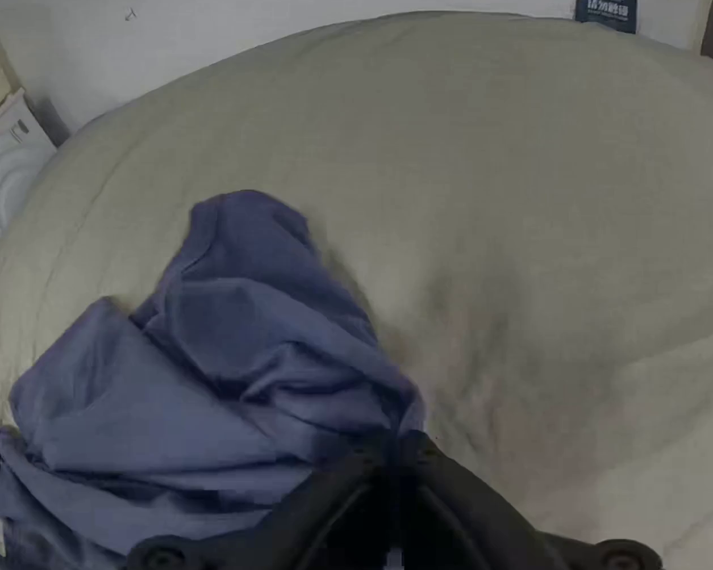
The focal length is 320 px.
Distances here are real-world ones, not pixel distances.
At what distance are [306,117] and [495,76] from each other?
0.202 m

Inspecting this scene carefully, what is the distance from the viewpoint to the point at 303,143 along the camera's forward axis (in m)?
0.259

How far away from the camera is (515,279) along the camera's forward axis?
0.146m

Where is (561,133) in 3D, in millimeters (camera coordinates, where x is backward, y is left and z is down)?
(-200, -155, -121)

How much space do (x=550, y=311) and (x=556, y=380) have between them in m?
0.034

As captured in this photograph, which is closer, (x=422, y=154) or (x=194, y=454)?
(x=194, y=454)

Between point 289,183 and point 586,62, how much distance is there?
40.8 cm

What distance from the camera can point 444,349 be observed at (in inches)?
5.39

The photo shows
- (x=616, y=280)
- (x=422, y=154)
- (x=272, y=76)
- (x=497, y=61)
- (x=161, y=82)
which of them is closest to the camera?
(x=616, y=280)

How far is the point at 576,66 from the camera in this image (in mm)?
276

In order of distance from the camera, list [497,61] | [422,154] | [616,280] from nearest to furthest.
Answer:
1. [616,280]
2. [422,154]
3. [497,61]

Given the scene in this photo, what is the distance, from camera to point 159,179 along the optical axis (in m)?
0.302

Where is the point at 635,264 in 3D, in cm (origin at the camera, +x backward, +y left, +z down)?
(-13.1, -15.0, -1.3)

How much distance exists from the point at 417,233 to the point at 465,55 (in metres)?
0.322

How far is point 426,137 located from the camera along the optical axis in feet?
0.739

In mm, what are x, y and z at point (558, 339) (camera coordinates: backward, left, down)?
(-125, -90, 25)

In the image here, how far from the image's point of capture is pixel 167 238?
232mm

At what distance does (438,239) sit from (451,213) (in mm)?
22

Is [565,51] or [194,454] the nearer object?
[194,454]

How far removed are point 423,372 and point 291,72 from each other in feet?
1.506

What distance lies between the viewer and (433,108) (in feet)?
0.822

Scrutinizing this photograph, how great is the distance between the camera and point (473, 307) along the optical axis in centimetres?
14.4

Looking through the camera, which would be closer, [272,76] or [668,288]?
[668,288]
